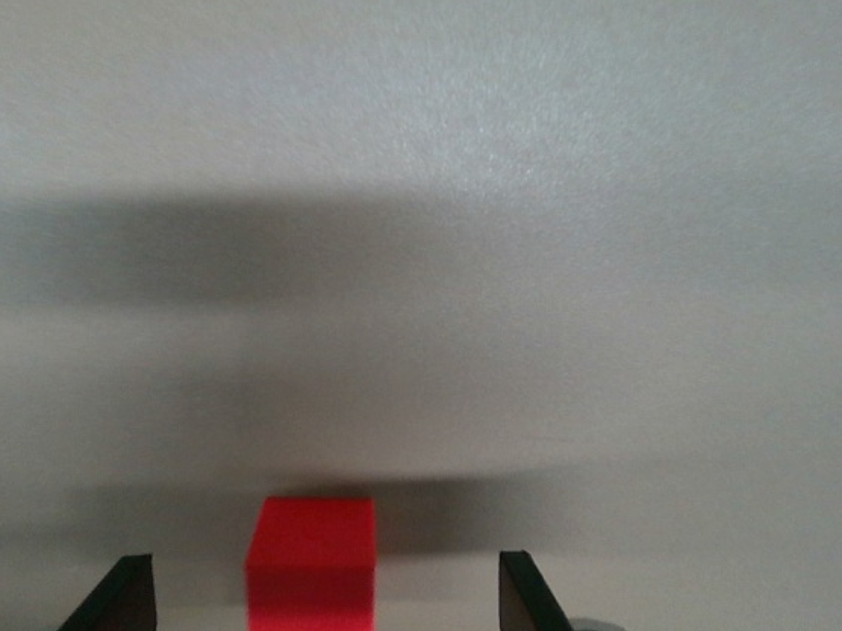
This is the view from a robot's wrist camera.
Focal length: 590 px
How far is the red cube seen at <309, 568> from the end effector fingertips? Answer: 12 millimetres.
